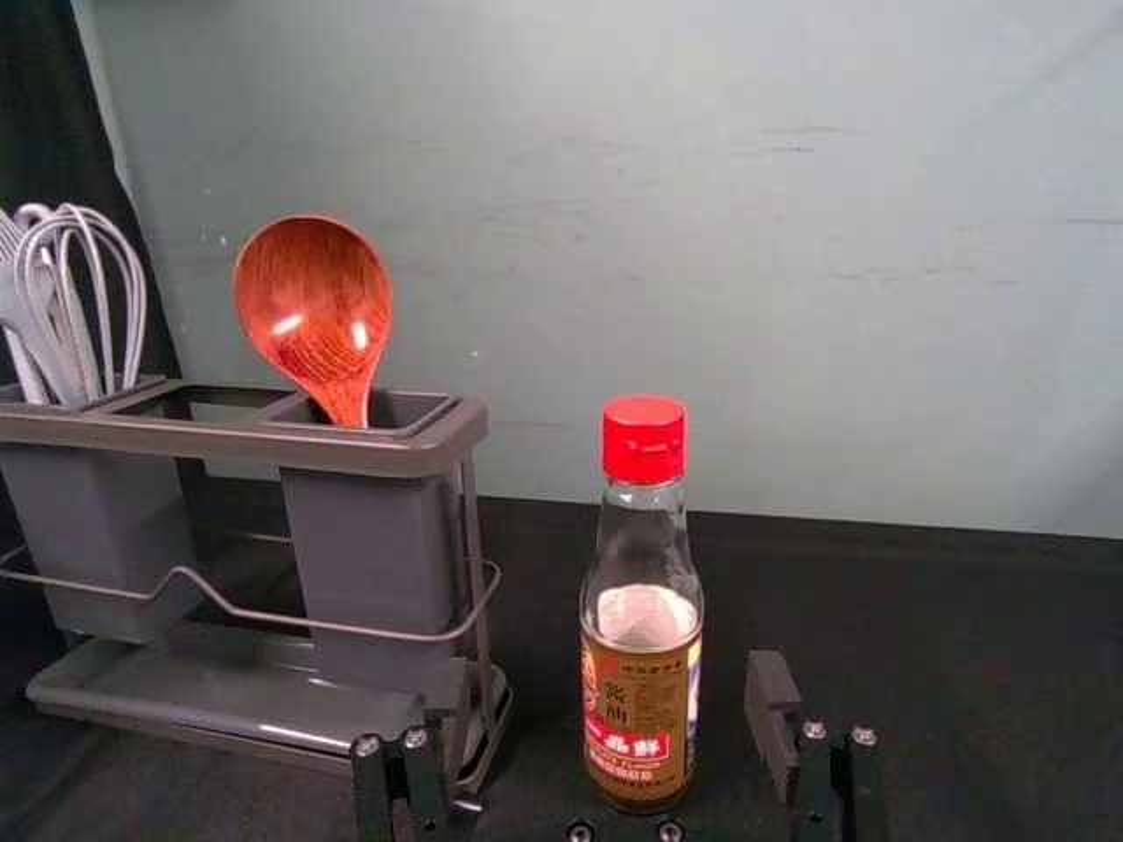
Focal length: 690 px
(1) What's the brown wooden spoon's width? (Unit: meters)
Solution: 0.061 m
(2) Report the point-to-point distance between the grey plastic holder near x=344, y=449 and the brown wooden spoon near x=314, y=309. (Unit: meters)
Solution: 0.075 m
